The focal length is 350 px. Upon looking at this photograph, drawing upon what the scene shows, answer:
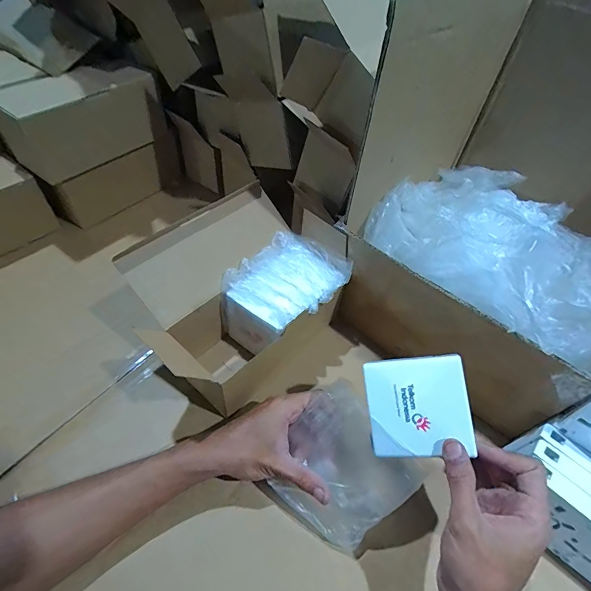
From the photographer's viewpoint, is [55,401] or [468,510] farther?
[55,401]

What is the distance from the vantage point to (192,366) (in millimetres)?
358

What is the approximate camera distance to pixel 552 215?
1.541 ft

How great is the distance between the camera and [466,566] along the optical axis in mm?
252

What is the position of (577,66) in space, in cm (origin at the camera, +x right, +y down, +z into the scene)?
(34.9, -28.3, 43.6)

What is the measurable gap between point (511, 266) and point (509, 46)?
0.950 feet

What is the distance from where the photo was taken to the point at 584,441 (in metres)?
0.338

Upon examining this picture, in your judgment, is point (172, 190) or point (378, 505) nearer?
point (378, 505)

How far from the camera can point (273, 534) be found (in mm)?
344

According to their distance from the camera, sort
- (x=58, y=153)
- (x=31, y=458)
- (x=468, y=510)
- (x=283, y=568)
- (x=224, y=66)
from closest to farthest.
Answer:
(x=468, y=510) → (x=283, y=568) → (x=31, y=458) → (x=224, y=66) → (x=58, y=153)

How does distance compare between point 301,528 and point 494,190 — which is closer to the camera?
point 301,528

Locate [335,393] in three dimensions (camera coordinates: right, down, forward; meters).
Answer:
(0.039, 0.096, 0.346)

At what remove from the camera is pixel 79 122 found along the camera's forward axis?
0.529 metres

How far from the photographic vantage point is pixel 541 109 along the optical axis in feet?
1.572

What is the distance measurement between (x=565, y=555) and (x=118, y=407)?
49.5cm

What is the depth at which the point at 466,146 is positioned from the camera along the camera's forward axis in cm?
54.7

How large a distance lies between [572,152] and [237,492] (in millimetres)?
605

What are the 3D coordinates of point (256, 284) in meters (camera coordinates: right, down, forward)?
(-0.047, -0.013, 0.422)

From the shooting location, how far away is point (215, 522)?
13.84 inches

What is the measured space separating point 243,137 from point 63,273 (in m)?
0.340

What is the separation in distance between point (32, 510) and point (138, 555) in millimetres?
102

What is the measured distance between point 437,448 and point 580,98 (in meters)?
0.476

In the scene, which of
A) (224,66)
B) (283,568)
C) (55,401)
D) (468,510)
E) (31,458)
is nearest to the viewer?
(468,510)
